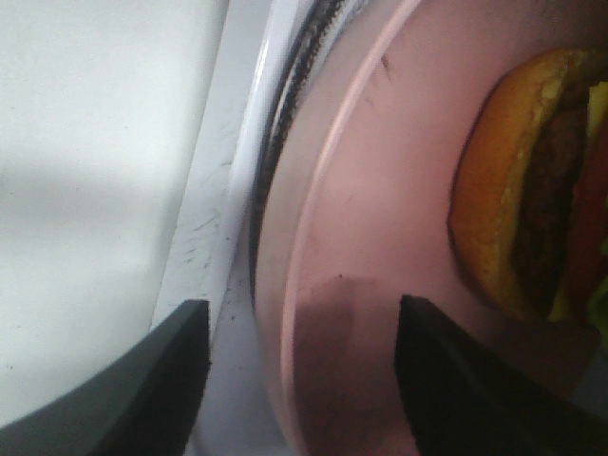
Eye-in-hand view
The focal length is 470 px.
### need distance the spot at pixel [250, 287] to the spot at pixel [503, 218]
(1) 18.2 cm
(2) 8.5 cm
2

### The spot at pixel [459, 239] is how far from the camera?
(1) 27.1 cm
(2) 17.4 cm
2

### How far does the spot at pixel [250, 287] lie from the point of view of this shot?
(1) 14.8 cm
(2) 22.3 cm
1

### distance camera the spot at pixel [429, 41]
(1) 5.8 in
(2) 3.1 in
1

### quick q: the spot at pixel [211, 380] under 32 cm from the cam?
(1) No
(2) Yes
2

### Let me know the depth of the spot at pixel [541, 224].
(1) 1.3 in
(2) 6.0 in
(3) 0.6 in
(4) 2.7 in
2

